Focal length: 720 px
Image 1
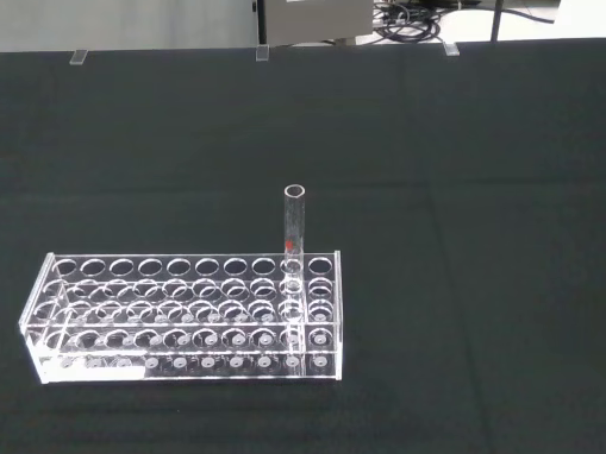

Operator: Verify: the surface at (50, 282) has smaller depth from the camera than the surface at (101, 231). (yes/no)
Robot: Yes.
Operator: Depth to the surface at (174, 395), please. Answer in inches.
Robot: Around 23.6 inches.
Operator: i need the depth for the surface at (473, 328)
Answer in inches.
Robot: Around 25.6 inches.
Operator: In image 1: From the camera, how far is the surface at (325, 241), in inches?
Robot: Around 29.1 inches.
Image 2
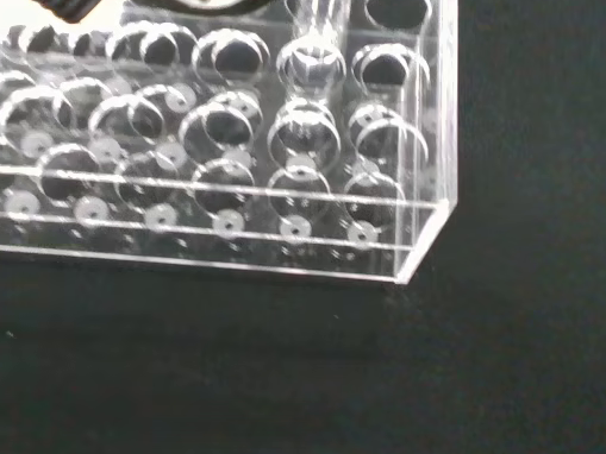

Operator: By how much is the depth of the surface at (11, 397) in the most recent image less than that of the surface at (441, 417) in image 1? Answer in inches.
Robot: 13.6 inches.
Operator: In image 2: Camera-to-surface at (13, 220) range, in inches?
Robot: Around 10.1 inches.
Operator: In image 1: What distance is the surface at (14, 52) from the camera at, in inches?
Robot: Around 41.2 inches.
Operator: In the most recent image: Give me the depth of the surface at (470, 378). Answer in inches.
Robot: Around 9.7 inches.
